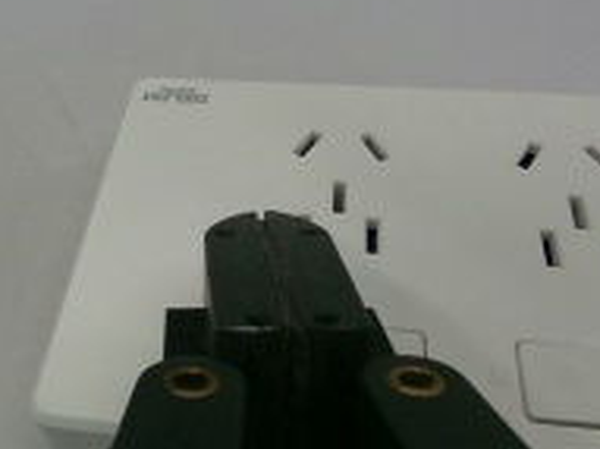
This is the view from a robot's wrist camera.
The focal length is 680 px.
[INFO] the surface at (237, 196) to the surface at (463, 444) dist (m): 0.08
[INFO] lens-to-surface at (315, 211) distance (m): 0.13
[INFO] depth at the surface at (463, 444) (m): 0.06
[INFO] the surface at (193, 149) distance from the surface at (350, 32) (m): 0.09
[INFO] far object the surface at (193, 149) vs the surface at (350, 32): surface at (350, 32)
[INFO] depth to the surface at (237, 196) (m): 0.13
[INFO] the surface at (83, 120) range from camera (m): 0.18
